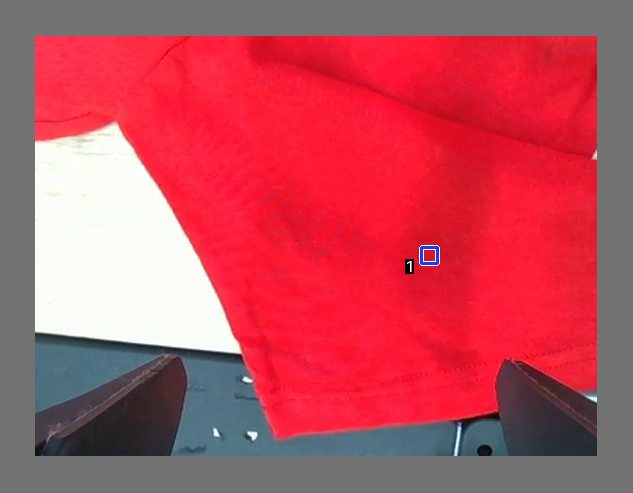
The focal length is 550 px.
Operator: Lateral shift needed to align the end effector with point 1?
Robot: right 34 mm
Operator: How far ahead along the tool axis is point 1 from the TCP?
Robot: roughly 68 mm
